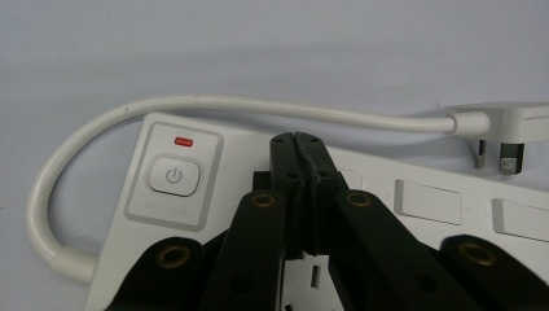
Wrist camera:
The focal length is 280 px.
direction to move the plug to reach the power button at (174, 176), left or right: left
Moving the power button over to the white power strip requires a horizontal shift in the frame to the right.
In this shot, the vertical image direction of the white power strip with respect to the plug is down.
